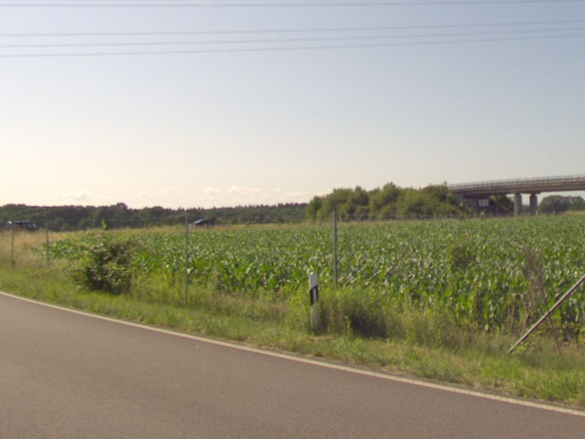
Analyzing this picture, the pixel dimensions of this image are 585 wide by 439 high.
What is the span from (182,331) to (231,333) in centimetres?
124

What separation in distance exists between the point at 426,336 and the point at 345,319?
1304mm

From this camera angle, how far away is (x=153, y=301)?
52.9 ft

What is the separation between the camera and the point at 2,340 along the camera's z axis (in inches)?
453

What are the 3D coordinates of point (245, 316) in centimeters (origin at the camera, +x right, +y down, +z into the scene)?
(-80, 171, 1350)

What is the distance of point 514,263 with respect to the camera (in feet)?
76.7

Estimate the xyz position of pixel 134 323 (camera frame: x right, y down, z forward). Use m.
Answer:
(-2.77, 1.81, 13.64)

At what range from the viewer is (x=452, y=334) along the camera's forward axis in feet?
31.4

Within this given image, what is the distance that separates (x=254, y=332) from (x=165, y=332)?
5.42 ft

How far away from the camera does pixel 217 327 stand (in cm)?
1179

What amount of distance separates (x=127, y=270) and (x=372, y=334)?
916 cm

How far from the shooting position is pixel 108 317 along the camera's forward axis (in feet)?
48.2

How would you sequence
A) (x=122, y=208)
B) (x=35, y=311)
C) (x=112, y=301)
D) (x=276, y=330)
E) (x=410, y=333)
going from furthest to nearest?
(x=122, y=208) > (x=112, y=301) > (x=35, y=311) > (x=276, y=330) > (x=410, y=333)

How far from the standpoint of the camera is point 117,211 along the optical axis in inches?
2808

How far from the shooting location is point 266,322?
1273 centimetres

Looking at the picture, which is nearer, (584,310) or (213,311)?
(584,310)

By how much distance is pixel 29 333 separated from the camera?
40.3ft

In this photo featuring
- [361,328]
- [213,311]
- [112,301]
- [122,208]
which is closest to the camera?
[361,328]

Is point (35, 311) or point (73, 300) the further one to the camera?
point (73, 300)

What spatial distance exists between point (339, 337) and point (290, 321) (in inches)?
49.2

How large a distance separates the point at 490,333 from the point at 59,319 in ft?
28.3

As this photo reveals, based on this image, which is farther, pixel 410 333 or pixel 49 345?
pixel 49 345

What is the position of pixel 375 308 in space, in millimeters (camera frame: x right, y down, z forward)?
(1249, 1285, 10744)
